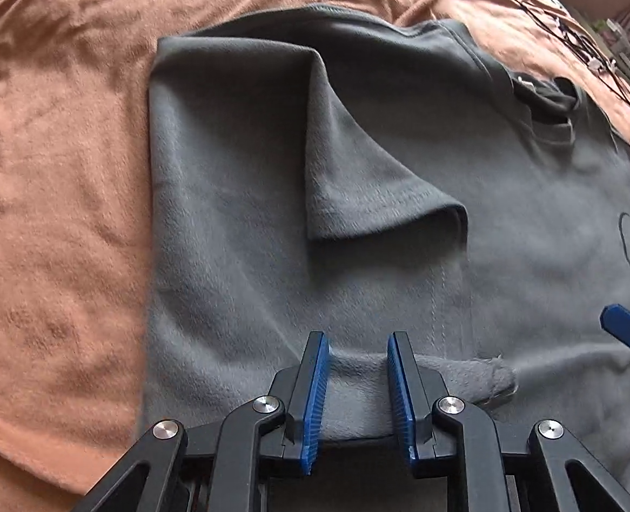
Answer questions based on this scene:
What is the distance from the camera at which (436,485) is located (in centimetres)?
12.4

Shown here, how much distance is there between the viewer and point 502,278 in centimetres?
16.0

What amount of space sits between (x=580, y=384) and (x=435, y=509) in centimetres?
12.1

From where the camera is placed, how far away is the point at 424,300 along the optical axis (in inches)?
5.74

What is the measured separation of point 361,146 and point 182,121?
9.0cm

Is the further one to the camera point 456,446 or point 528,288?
point 528,288

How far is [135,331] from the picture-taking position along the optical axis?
118mm

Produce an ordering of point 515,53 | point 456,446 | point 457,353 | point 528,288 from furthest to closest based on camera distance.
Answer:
point 515,53 → point 528,288 → point 457,353 → point 456,446

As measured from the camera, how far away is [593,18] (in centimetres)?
78.7

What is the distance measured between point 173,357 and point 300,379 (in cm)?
4.9

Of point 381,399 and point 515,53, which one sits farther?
point 515,53

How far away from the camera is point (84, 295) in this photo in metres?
0.117

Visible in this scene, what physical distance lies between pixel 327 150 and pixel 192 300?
8.5 cm

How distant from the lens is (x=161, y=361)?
0.353ft

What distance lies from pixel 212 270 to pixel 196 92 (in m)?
0.097

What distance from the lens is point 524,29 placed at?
284 millimetres

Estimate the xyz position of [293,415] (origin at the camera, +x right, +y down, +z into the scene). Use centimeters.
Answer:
(-0.6, 3.9, 7.6)

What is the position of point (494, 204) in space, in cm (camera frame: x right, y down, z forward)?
(10.7, -3.1, 17.8)

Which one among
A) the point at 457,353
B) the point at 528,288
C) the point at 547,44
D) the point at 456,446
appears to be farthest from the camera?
the point at 547,44

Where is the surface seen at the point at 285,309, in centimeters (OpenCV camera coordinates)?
(-1.2, 2.1, 13.2)

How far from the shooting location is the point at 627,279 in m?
0.205

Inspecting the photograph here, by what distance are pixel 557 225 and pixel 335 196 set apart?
171 mm

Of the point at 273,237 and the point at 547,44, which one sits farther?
the point at 547,44
